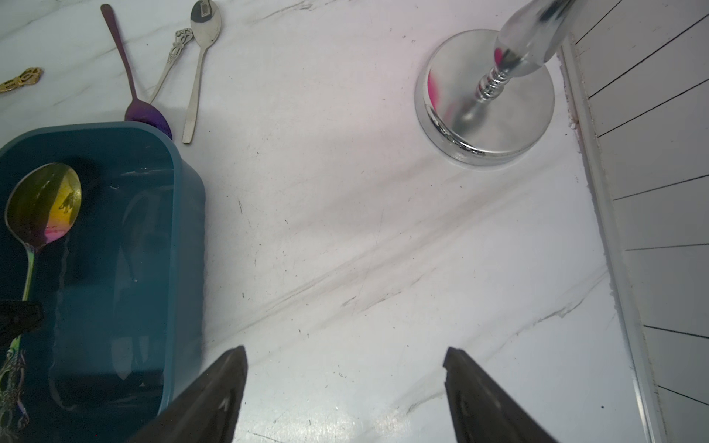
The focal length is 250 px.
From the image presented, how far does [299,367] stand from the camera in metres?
0.24

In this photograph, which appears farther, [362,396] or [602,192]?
[602,192]

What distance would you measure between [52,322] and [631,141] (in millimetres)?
648

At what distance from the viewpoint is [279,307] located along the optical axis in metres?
0.25

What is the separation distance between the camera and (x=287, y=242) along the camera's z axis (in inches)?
10.27

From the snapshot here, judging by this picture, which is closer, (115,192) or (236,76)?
(115,192)

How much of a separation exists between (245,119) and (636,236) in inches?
18.77

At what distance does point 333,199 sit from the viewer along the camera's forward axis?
0.27 meters

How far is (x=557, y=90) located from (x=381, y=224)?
0.26m

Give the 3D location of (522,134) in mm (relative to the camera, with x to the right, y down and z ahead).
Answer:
(189, -86, 262)

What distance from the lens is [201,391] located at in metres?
0.07

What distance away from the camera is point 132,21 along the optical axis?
12.14 inches

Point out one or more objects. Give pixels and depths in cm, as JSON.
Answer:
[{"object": "chrome rack", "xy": [482, 100], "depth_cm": 26.7}]

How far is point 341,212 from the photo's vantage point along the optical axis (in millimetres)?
267

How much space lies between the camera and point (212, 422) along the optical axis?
0.234ft

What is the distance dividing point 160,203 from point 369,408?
285 millimetres

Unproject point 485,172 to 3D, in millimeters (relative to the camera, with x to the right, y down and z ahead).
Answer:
(158, -51, 276)

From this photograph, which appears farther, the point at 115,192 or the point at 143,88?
the point at 143,88
